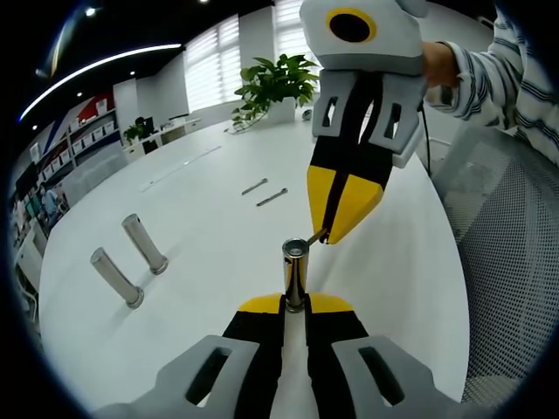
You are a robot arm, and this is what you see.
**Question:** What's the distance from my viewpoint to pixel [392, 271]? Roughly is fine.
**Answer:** Approximately 0.14 m.

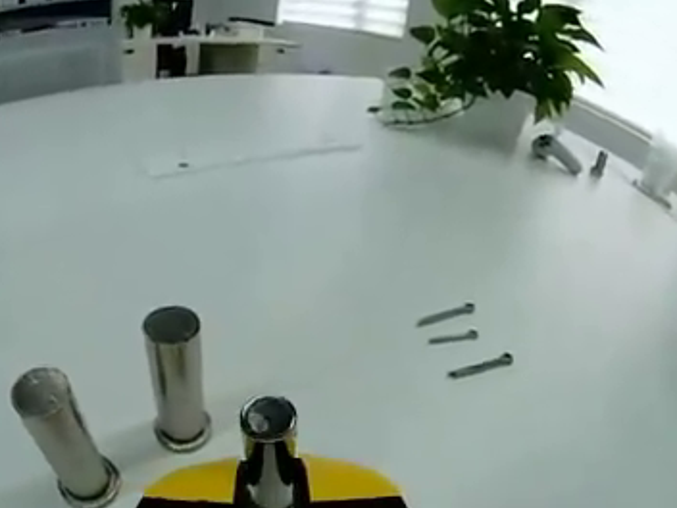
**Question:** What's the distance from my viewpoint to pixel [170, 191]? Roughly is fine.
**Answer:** Approximately 0.35 m.

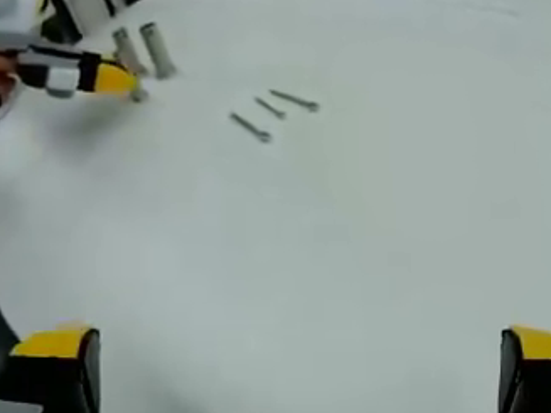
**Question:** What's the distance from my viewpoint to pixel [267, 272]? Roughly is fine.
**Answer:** Approximately 0.21 m.

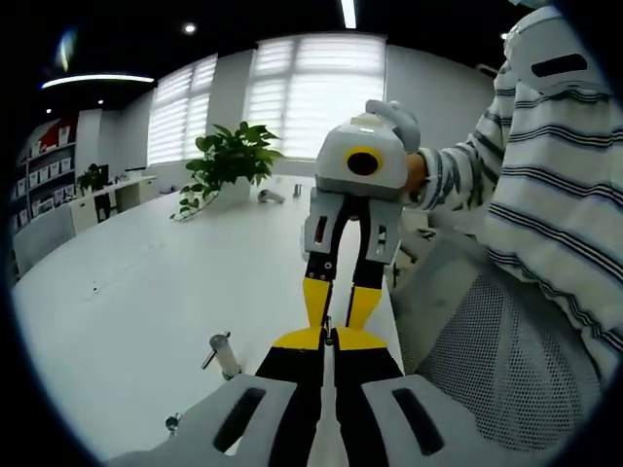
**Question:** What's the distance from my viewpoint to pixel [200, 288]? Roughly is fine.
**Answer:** Approximately 0.32 m.

